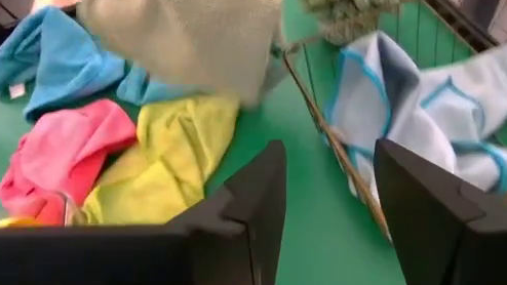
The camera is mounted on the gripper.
Robot, is the yellow towel at 150,186 under 80 cm from your finger tips? Answer yes or no.
Yes
